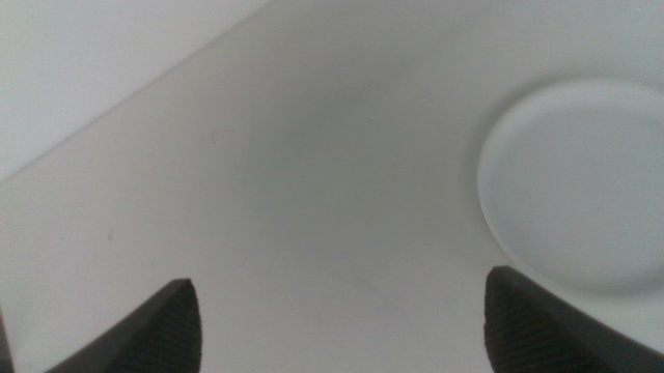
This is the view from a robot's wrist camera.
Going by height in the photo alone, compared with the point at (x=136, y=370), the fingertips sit higher.
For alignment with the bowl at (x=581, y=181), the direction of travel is right.
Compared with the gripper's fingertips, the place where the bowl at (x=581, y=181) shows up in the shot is higher.
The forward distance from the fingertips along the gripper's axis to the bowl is 0.257 meters.
